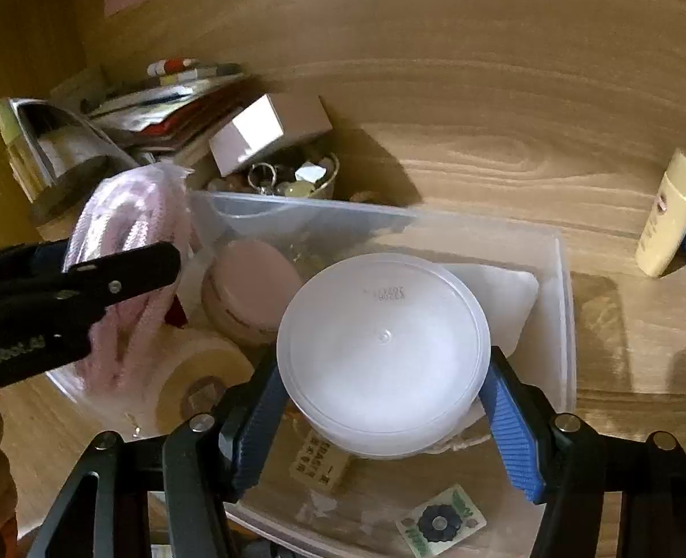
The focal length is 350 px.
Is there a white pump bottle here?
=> No, there is no white pump bottle in view.
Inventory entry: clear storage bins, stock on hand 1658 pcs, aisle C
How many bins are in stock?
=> 1658 pcs
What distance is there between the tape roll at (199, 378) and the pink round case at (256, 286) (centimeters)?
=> Estimated: 6.3 cm.
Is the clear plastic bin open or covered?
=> The clear plastic bin is open at the top.
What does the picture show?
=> A gripper with blue pads holds a round white container over a clear plastic bin of small items on a wooden surface.
